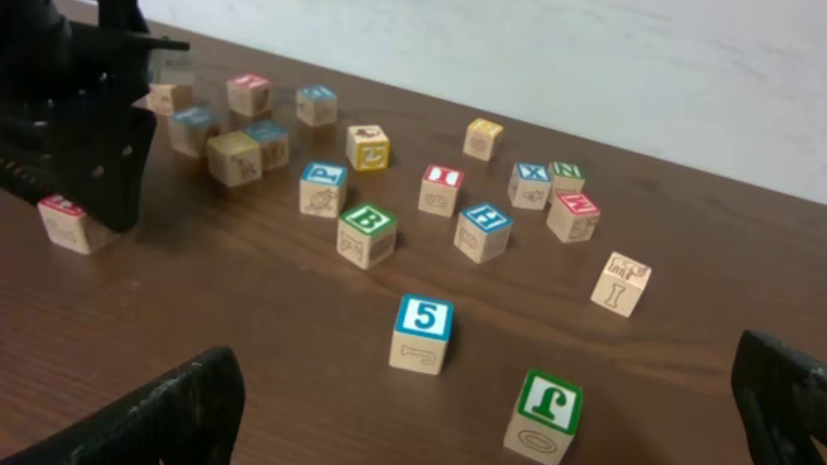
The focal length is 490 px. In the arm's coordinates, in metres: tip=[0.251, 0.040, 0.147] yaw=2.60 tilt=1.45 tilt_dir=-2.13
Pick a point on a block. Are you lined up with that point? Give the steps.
Block: pixel (63, 222)
Spot straight below the gripper: below the image
Gap right in the image ≈ -0.231 m
Gap up in the image ≈ 0.177 m
Image right, in the arm's axes = (cos(yaw), sin(yaw)) = (cos(2.60), sin(2.60)) = (-0.857, 0.516)
Image up, in the arm's axes = (-sin(yaw), cos(yaw)) = (-0.516, -0.857)
Move = gap right × image right + gap up × image up = -0.231 × (-0.857, 0.516) + 0.177 × (-0.516, -0.857) = (0.107, -0.271) m
New position = tip + move = (0.251, 0.040) + (0.107, -0.271) = (0.358, -0.231) m
Length of the move = √(0.107² + (-0.271)²) = 0.291 m
Lined up (within 0.02 m)? 0.291 ≥ 0.02, so no
